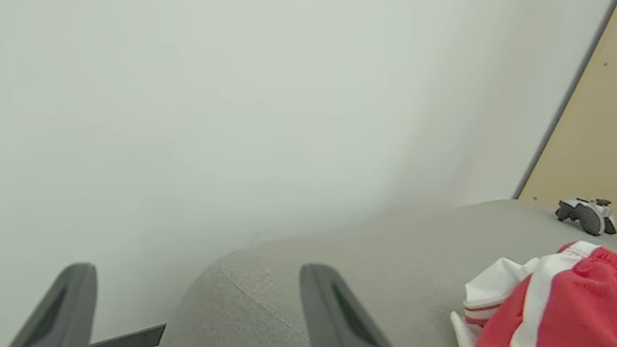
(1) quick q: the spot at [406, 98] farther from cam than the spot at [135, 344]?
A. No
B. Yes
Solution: B
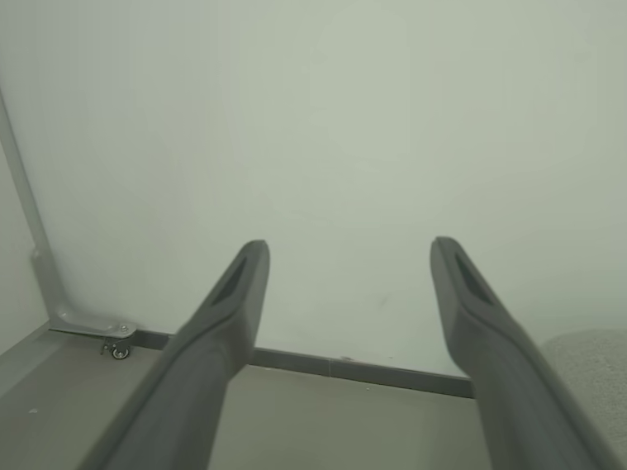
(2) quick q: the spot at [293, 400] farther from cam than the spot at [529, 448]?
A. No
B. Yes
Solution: B
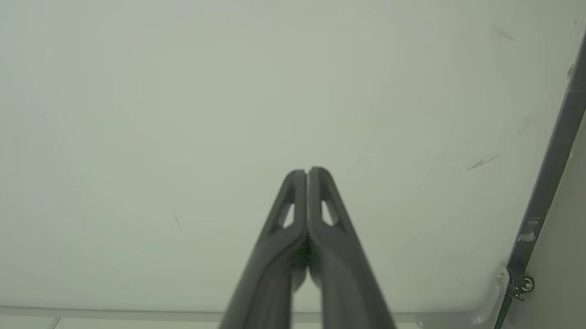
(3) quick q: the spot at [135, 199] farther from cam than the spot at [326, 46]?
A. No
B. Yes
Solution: B
